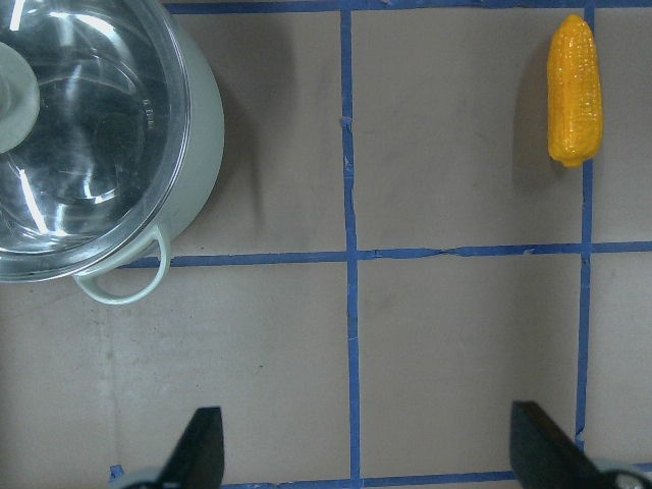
Tell me how far into the scene the spot at <469, 458> sits, measured from the camera.
Approximately 48.9 cm.
Which one is closer to the lens, the spot at <284, 381> or the spot at <116, 122>, in this image?
The spot at <116, 122>, I think.
quick q: the spot at <427, 222> farther from cam than the spot at <156, 214>?
yes
Of the two, the spot at <250, 60> and the spot at <117, 25>, which is closest to the camera?
Going with the spot at <117, 25>.
